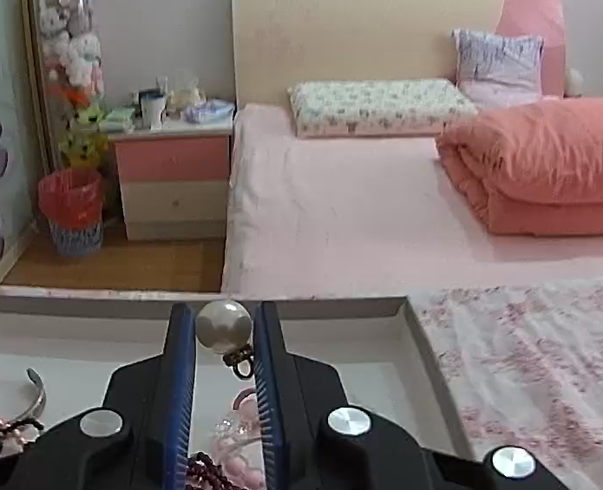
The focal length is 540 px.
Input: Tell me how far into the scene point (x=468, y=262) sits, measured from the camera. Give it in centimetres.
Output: 108.3 cm.
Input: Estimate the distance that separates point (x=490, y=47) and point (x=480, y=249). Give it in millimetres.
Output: 1249 mm.
